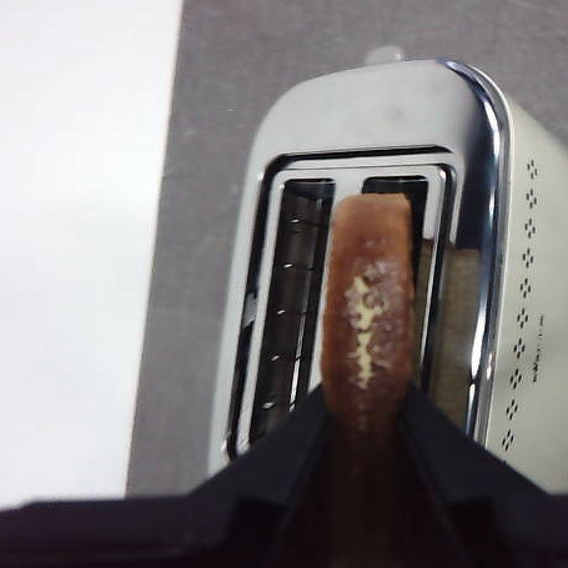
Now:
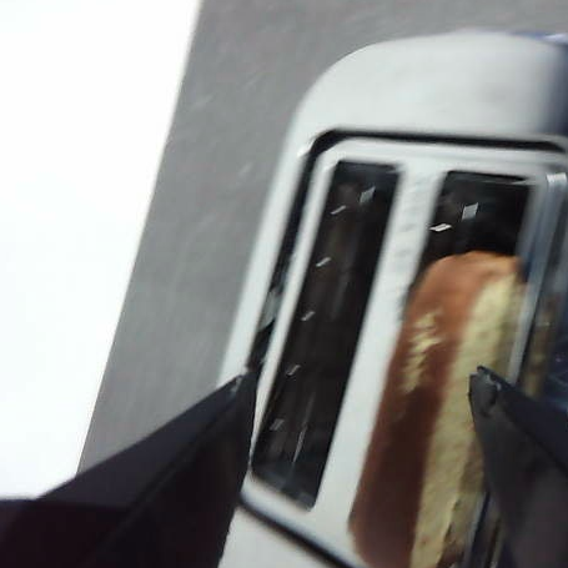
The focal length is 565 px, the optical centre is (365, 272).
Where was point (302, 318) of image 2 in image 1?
[277, 315]
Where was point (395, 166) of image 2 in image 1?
[329, 179]
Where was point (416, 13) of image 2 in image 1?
[362, 28]
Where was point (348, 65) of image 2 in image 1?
[285, 100]
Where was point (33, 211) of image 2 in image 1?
[54, 255]
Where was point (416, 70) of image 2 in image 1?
[335, 99]
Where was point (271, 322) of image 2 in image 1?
[251, 322]
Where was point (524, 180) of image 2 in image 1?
[423, 177]
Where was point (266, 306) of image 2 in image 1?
[245, 309]
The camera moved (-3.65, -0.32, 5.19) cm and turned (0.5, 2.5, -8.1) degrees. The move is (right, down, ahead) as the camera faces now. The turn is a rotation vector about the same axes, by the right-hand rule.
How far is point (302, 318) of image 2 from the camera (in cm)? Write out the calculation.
Same point in image 1: (277, 315)
Lens distortion: small
Corrected for the turn = (277, 315) rotated by (-0.5, -2.5, 8.1) degrees = (246, 306)
Parallax in x = 246 - 302 = -56 px
Pixels from centre = 246 - 365 = -119 px
Depth = (focal length * move right - pixels from centre * move ahead) / parallax = (565 * (-3.65) - (-119) * 5.19) / (-56) = (-2062.25 - (-617.61)) / (-56) = -1444.64 / (-56) = 25.8 cm
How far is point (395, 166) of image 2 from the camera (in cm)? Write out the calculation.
Same point in image 1: (329, 179)
Lens distortion: small
Corrected for the turn = (329, 179) rotated by (-0.5, -2.5, 8.1) degrees = (317, 178)
Parallax in x = 317 - 395 = -78 px
Pixels from centre = 317 - 365 = -48 px
Depth = (focal length * move right - pixels from centre * move ahead) / parallax = (565 * (-3.65) - (-48) * 5.19) / (-78) = (-2062.25 - (-249.12)) / (-78) = -1813.13 / (-78) = 23.2 cm
